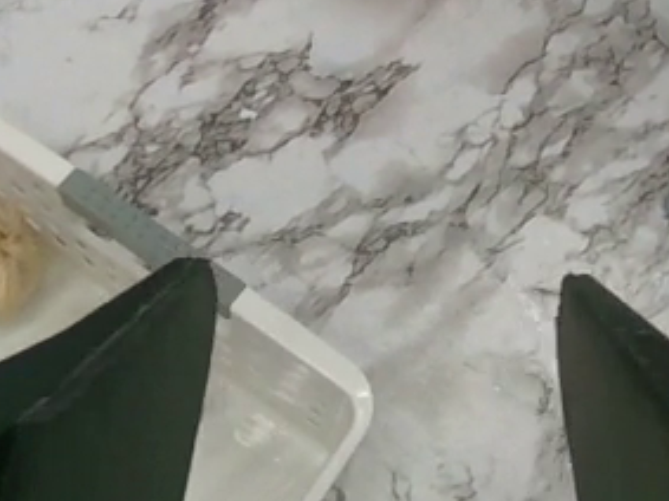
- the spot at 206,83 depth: 47 cm
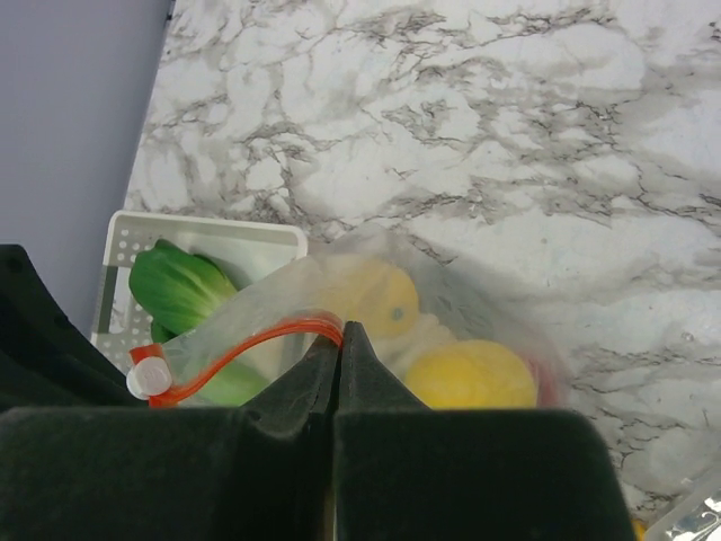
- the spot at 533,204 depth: 35 cm
